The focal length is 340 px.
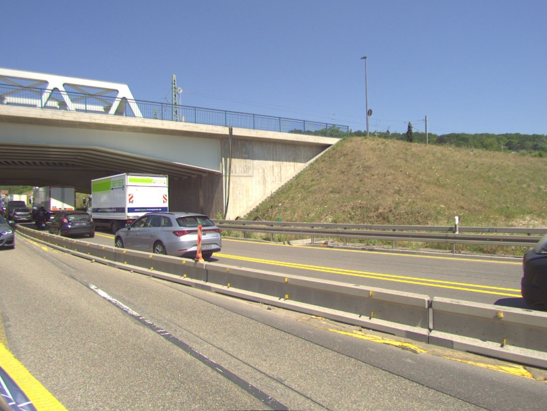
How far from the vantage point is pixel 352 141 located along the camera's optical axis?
97.3ft

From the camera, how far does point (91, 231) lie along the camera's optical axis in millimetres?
17805

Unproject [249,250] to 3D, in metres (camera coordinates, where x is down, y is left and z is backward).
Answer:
(1.69, 0.93, -13.05)

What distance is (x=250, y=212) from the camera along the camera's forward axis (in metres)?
27.3

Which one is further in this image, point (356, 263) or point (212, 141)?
point (212, 141)

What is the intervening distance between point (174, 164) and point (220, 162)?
12.1 ft

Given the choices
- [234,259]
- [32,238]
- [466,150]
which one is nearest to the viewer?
[234,259]

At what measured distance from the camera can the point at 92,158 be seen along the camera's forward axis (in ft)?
88.9

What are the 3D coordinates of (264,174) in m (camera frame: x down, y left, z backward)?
(-2.60, 0.83, -29.40)

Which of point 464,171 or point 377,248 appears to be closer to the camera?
point 377,248

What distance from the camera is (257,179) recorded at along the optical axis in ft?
95.5

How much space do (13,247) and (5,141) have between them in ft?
34.8

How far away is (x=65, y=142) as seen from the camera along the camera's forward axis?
23.1 m

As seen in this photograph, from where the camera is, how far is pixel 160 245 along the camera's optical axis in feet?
31.3

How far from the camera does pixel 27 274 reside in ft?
26.5

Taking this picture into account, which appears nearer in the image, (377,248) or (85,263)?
(85,263)

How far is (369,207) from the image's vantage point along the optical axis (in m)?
18.9

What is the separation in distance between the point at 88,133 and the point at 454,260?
23703 mm

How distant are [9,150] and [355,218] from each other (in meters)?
23.6

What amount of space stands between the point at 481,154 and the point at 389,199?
77.8ft

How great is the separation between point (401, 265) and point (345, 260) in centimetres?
164

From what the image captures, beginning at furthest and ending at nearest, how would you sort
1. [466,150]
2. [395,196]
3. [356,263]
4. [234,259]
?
[466,150] > [395,196] > [234,259] > [356,263]

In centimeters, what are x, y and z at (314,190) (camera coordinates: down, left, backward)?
(-101, -295, -2469)
